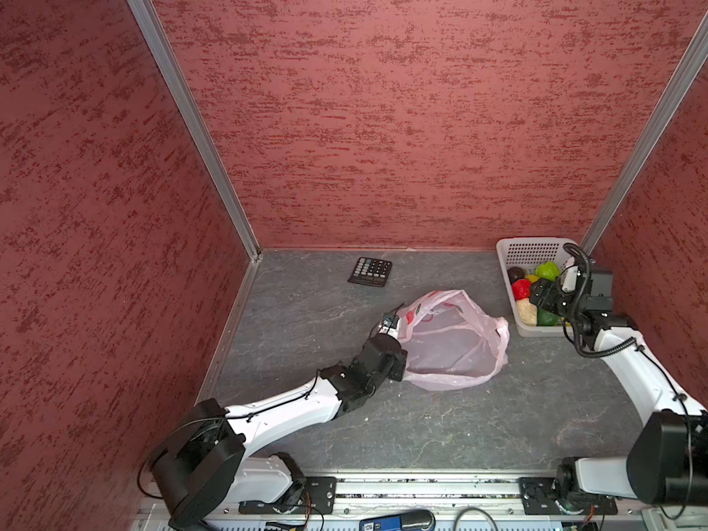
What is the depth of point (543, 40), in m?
0.769
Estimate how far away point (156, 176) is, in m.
0.782
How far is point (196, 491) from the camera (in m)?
0.411
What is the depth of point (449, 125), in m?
0.917
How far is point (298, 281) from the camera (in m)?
1.154
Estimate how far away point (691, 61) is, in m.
0.788
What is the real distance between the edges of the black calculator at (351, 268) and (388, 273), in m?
0.126
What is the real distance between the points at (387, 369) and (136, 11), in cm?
89.6
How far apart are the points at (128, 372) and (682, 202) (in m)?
1.304
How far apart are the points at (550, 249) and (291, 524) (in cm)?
105.1
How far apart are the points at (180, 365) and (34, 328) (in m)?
0.369
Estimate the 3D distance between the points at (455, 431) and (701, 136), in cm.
89.9
